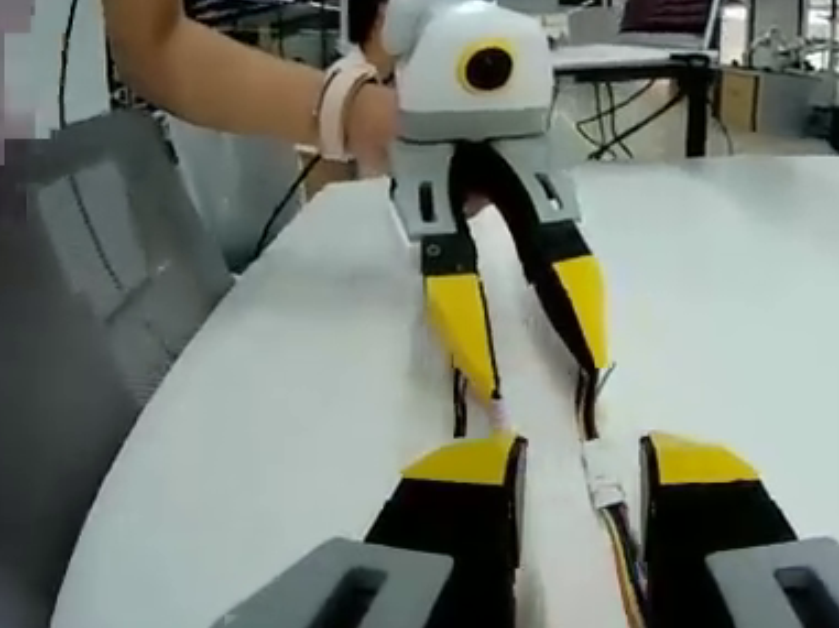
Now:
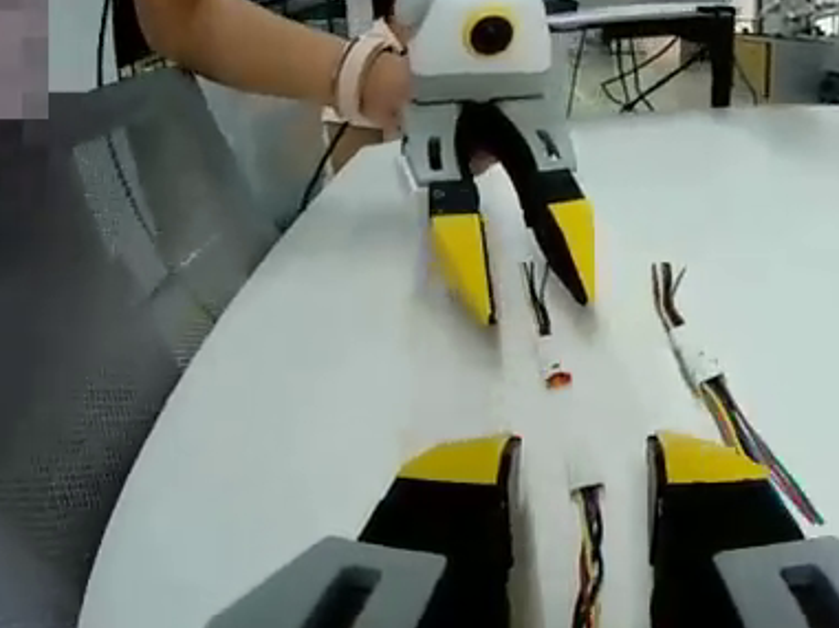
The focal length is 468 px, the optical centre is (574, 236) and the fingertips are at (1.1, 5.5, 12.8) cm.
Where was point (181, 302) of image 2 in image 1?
[144, 343]
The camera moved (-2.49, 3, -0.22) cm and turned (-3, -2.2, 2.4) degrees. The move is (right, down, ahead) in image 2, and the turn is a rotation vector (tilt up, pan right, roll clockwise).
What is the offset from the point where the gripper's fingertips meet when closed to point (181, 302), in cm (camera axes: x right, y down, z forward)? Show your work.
In image 1: (144, 343)
Lens distortion: too large to triangulate
Depth by eye ~ 21.1 cm
Right of the camera ~ -24.3 cm
Down from the camera ~ 4.1 cm
From the fingertips = (right, down, depth) - fingertips = (-24.3, 4.1, 21.1) - (1.1, 5.5, 12.8) = (-25.4, -1.4, 8.3) cm
Between the fingers? no
